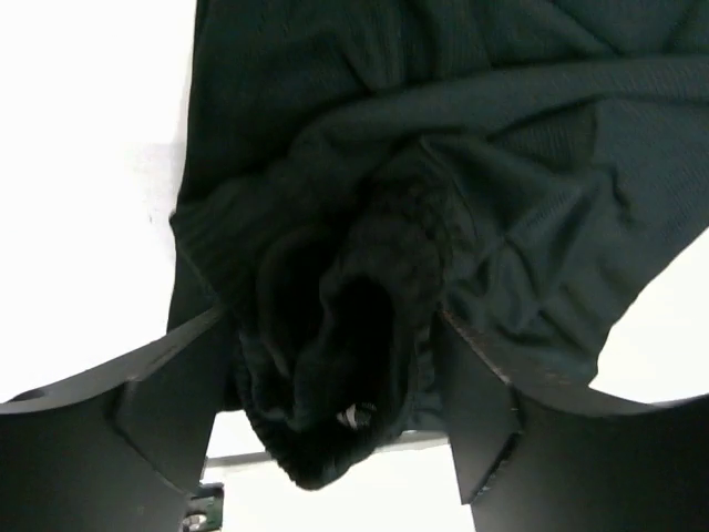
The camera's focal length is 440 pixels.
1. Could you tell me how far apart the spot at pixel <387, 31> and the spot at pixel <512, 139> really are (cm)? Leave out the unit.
6.3
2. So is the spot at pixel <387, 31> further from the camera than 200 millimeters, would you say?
no
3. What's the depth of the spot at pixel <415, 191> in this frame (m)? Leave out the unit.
0.148
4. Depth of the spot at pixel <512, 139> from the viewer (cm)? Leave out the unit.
16.2
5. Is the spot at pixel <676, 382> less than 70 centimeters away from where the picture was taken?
yes
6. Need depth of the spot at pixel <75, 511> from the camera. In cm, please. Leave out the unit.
7.0
